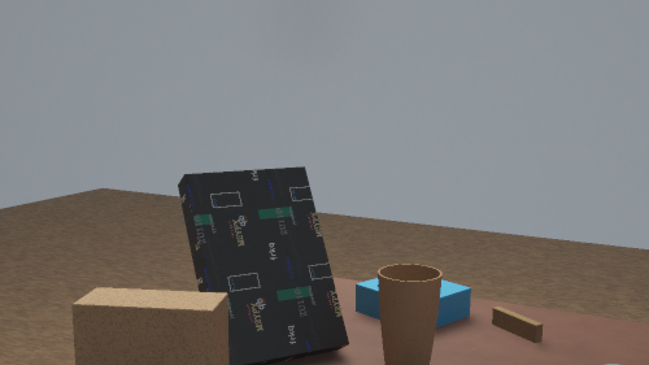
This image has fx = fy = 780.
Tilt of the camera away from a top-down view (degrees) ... 81
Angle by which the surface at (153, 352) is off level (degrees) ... 90
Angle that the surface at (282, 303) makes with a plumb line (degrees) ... 32
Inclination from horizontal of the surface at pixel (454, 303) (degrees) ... 90
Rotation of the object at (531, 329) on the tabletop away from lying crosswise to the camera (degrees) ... 60
